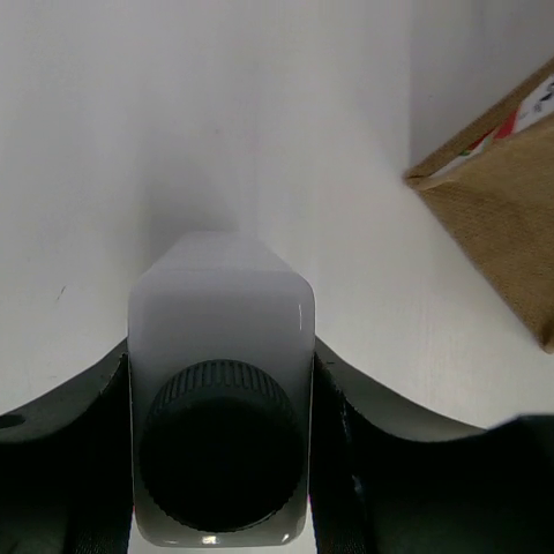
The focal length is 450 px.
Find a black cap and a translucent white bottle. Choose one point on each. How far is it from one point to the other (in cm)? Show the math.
Black cap: pixel (221, 458), depth ≈ 9.3 cm
Translucent white bottle: pixel (221, 311), depth ≈ 11.1 cm
Offset across the image ≈ 2.9 cm
Depth offset = 11.1 - 9.3 = 1.8 cm
Distance = √(offset across the image² + depth offset²) = √(2.9² + 1.8²) = 3.4 cm
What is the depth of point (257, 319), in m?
0.11
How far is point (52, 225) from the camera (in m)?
0.29
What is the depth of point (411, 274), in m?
0.27
